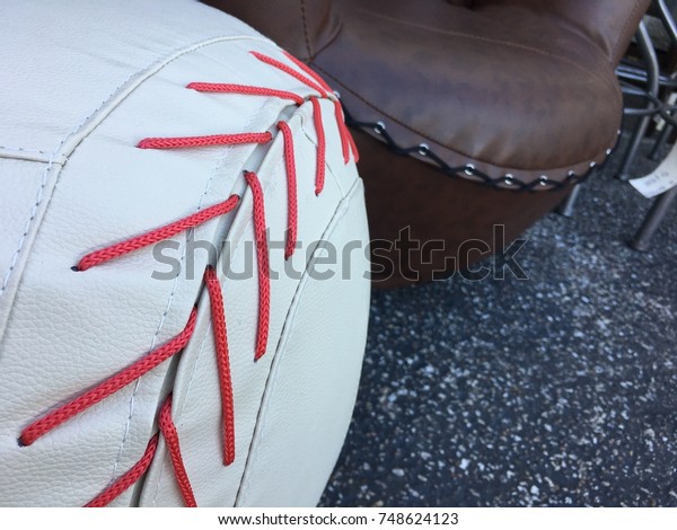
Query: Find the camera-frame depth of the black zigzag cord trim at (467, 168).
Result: Approximately 1478 mm.
